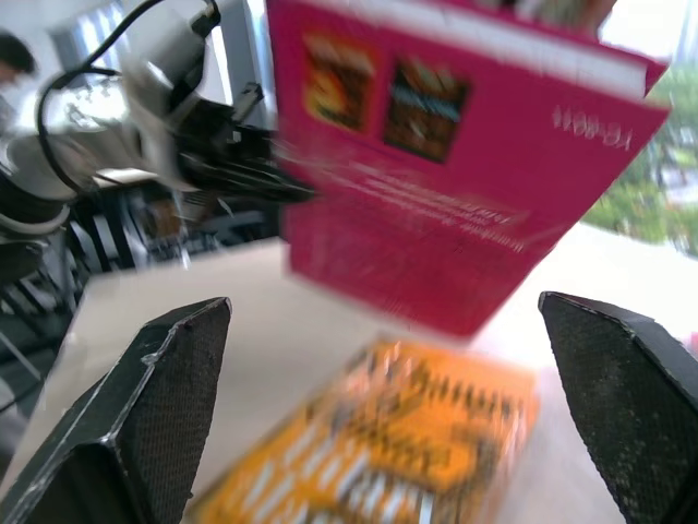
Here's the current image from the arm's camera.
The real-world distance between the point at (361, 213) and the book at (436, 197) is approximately 5.0 cm.
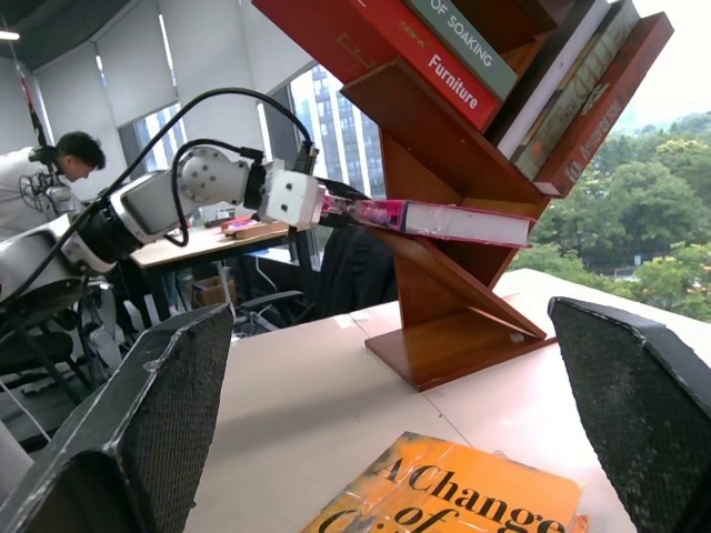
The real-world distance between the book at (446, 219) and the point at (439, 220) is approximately 0.6 cm.
